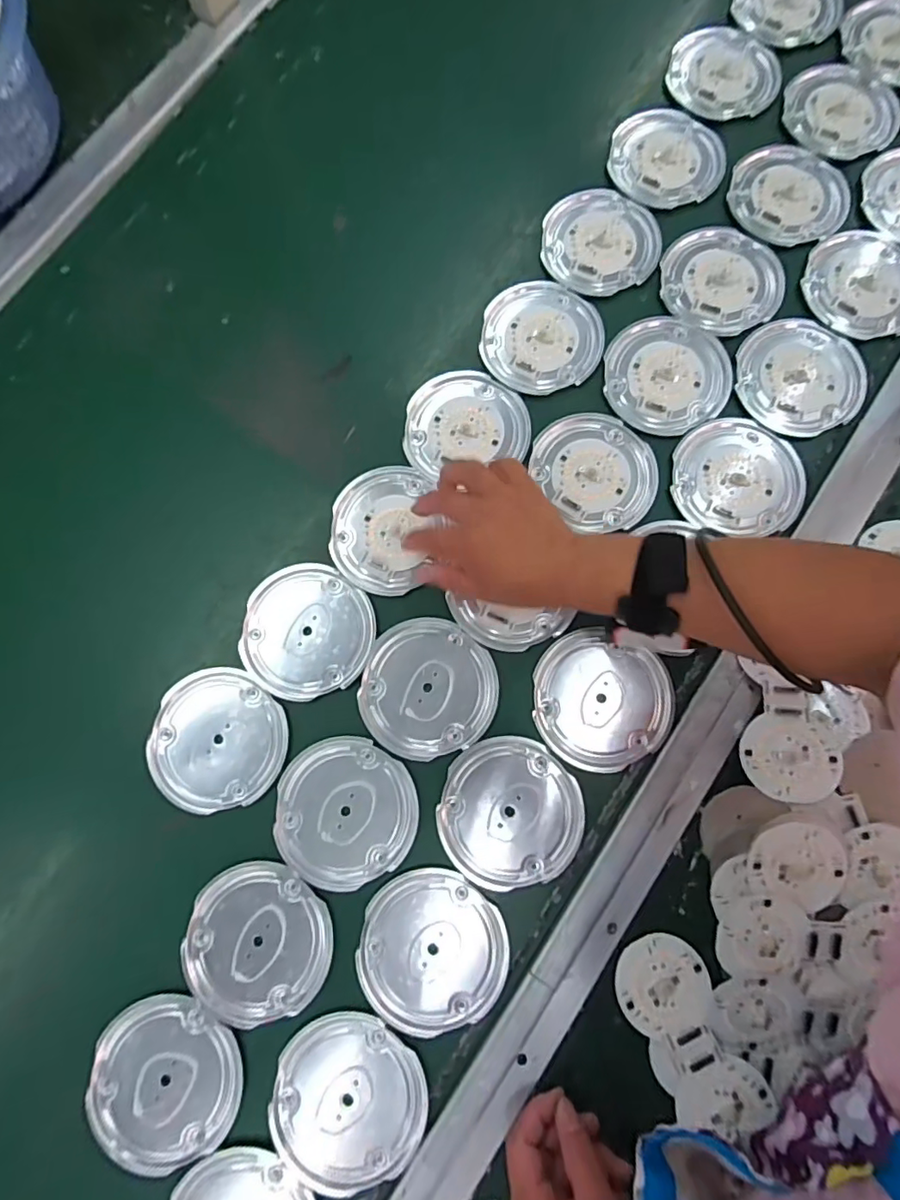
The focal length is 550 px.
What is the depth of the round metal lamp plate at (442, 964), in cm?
39.2
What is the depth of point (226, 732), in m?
0.418
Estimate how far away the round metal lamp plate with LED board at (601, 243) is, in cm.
48.2
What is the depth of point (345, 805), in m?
0.410
